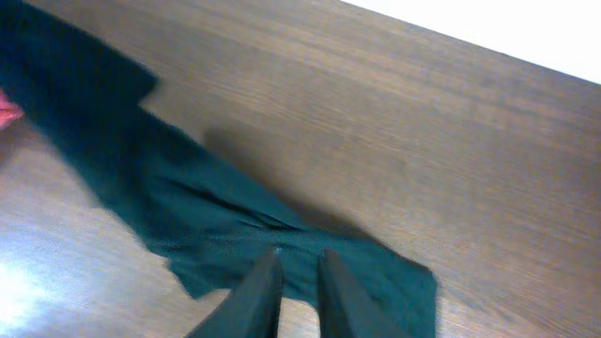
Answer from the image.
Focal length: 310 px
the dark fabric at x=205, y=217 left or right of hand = left
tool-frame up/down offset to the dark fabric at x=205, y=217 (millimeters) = down: 153
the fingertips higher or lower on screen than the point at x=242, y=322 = higher
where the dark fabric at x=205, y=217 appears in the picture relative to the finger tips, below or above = above
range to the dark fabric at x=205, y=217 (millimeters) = 399
